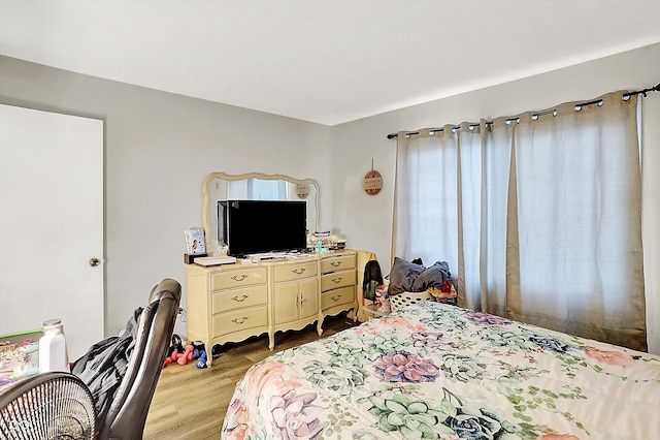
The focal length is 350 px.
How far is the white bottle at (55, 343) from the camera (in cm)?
113.1
